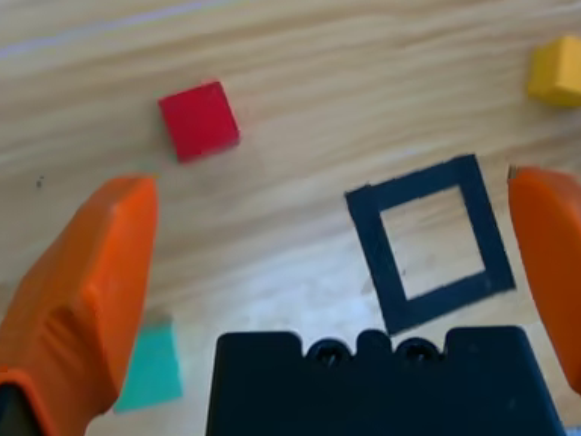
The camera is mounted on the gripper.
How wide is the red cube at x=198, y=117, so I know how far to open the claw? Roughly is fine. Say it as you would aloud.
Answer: Thirty-eight millimetres
